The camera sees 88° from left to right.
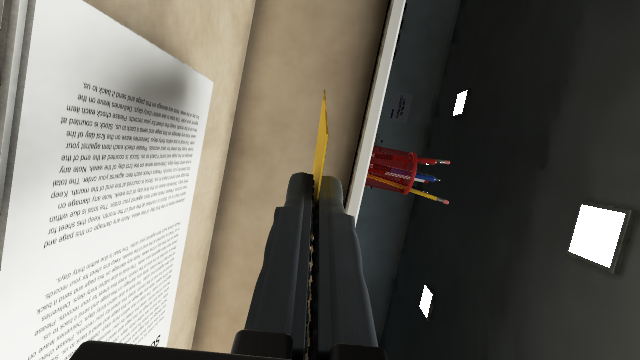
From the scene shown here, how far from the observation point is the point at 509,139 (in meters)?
2.601

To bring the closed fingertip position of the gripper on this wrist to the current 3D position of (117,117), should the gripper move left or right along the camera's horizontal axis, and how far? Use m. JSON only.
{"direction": "left", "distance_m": 0.121}

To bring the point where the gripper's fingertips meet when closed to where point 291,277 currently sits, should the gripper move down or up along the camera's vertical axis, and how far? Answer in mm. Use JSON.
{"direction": "down", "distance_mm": 22}

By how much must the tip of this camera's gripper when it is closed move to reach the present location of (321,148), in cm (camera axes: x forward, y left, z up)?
(-1.3, -0.4, 1.9)

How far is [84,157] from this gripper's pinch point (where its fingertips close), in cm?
12.8

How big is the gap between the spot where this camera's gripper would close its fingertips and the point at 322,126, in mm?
35

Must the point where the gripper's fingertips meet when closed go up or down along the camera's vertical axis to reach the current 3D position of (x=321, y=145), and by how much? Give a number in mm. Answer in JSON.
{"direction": "up", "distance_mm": 21}

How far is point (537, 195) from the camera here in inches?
83.81

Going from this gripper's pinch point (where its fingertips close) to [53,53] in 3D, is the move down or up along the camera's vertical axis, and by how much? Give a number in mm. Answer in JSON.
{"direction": "up", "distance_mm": 62}

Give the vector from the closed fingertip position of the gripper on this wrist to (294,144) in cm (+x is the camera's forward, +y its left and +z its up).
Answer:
(35.6, 3.7, 6.0)

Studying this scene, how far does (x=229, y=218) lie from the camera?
21.09 inches

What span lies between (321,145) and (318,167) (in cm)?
1.1

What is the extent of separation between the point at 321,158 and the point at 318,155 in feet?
0.135

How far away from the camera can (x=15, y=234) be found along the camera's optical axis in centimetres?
15.1

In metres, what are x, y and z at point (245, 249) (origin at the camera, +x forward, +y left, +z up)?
(0.539, 0.120, -0.112)

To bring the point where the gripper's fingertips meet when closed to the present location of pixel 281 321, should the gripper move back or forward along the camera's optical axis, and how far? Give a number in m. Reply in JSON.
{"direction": "back", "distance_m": 0.090}

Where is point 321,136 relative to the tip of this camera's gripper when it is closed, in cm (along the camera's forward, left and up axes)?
(0.6, -0.4, 2.8)

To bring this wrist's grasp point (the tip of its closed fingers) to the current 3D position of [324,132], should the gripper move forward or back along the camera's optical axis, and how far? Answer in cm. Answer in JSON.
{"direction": "back", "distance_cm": 2.3}

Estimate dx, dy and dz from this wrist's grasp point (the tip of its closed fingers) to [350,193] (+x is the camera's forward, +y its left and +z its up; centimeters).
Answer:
(34.2, -4.9, -1.6)
